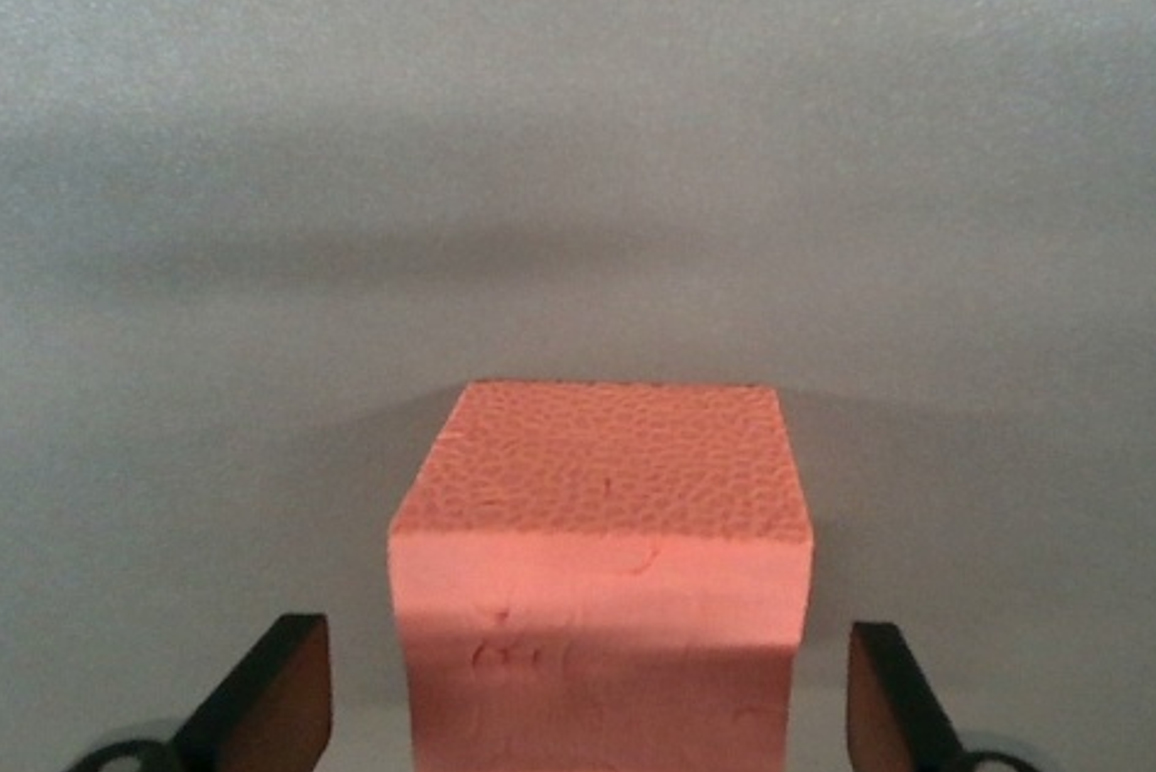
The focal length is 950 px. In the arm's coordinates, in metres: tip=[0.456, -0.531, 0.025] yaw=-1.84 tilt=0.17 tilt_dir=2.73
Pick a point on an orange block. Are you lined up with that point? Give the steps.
Orange block: at (593, 631)
Spot straight below the gripper: (589, 680)
Gap right in the picture ≈ 0.004 m
Gap up in the picture ≈ 0.027 m
Picture right, in the arm's axes = (cos(yaw), sin(yaw)) = (cos(-1.84), sin(-1.84)) = (-0.266, -0.964)
Picture up, in the arm's axes = (-sin(yaw), cos(yaw)) = (0.964, -0.266)
Move = gap right * picture right + gap up * picture up = 0.004 * (-0.266, -0.964) + 0.027 * (0.964, -0.266) = (0.025, -0.011) m
New position = tip + move = (0.456, -0.531) + (0.025, -0.011) = (0.481, -0.542) m
Distance to move = sqrt(0.025^2 + (-0.011)^2) = 0.027 m
Lined up (within 0.02 m)? 0.027 >= 0.02, so no
